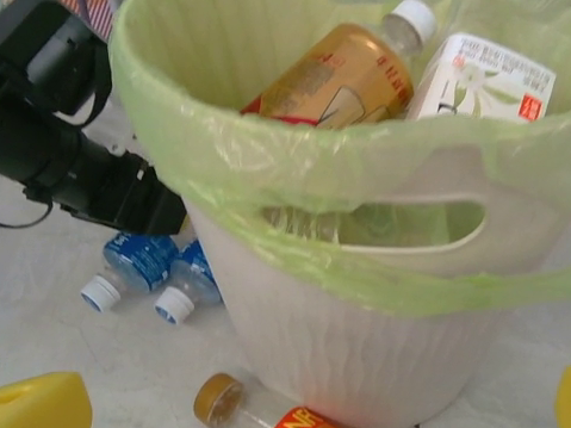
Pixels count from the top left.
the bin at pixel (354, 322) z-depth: 22.6 centimetres.
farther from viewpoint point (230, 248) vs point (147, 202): Point (147, 202).
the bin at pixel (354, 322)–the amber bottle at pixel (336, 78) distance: 13.0 centimetres.
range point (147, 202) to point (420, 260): 28.5 centimetres.
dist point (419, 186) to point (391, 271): 4.7 centimetres.
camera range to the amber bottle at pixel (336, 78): 25.4 centimetres.
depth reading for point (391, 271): 17.7 centimetres.
